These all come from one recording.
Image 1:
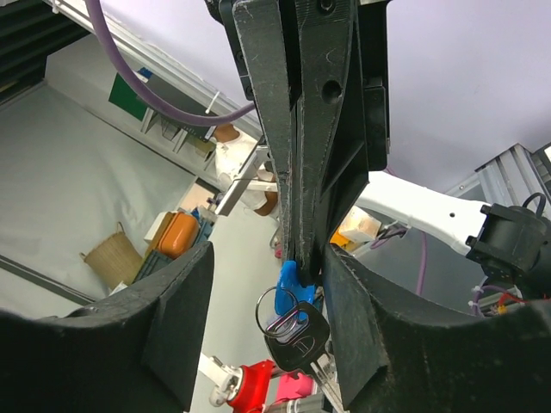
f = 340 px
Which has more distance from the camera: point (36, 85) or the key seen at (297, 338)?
Point (36, 85).
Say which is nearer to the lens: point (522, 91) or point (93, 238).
Point (522, 91).
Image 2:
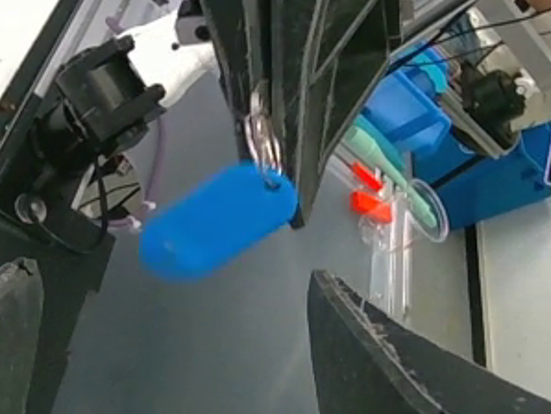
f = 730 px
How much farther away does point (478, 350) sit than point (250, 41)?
2.71 m.
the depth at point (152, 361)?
0.67 m.
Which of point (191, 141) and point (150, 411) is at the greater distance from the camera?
Point (191, 141).
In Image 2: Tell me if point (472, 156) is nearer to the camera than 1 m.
No.
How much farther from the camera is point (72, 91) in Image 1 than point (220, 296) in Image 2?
2.30 m.
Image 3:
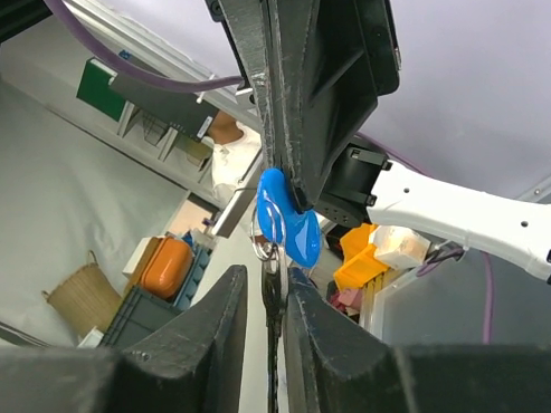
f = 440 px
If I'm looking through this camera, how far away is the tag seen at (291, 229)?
0.14 m.
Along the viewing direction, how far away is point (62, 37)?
3.29 m.
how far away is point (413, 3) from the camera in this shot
0.58 m.
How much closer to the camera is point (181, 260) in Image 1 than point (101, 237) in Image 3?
2.76 m.
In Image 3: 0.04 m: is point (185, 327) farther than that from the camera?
Yes.
